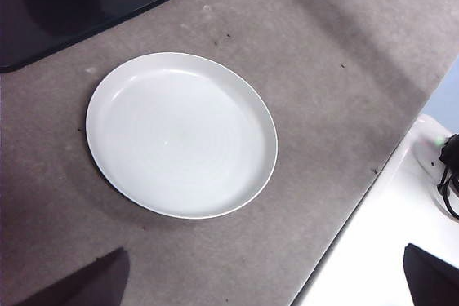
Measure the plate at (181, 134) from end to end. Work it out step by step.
True size ≈ 18.8 cm
Edge pixels: (88, 104), (275, 166)
Apparent size = √((275 − 88)² + (166 − 104)²) = 197 px
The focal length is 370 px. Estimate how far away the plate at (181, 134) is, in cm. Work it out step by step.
Distance = focal length × true size ÷ apparent size = 370 × 18.8 ÷ 197 = 35.3 cm
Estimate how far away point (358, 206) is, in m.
0.435
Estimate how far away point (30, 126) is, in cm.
33.0
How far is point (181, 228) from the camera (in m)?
0.344
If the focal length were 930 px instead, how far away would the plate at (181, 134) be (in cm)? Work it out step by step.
Distance = focal length × true size ÷ apparent size = 930 × 18.8 ÷ 197 = 88.8 cm
